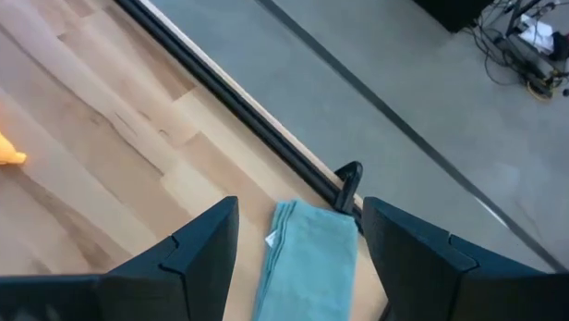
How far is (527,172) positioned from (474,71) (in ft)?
2.646

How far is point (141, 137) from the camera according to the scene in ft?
1.227

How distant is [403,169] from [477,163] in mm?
594

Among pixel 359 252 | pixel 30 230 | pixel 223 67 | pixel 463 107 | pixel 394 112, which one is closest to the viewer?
pixel 30 230

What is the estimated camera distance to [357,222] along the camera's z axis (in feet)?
1.356

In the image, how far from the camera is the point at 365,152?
161.9cm

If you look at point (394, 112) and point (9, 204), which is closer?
point (9, 204)

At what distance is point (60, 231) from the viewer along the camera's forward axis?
31.0 centimetres

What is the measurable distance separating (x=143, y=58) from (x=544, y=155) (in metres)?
2.680

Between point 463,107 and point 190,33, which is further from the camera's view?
point 463,107

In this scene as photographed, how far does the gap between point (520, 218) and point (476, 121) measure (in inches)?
26.07

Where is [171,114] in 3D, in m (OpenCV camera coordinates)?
(-0.150, -0.061, 0.397)

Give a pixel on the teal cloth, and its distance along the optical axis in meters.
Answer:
(304, 261), 0.379 meters

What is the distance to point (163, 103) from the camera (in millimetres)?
399

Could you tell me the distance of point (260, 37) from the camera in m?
1.654

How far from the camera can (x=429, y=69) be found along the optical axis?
2.071 metres

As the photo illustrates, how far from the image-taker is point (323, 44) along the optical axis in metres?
1.805

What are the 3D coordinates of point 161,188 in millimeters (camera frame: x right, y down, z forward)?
(-148, 33, 360)
